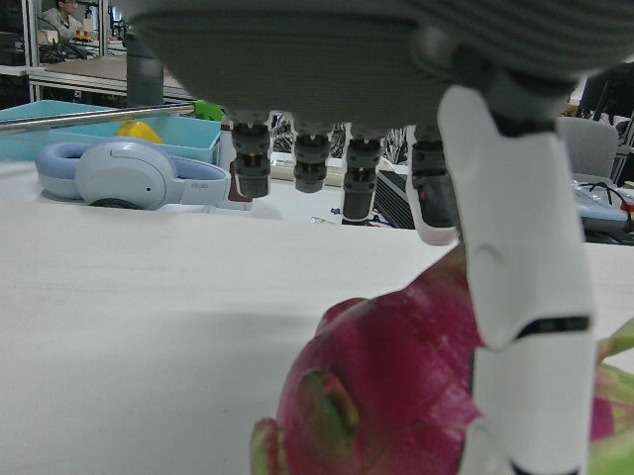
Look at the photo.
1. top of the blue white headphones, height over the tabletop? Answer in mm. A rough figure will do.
58 millimeters
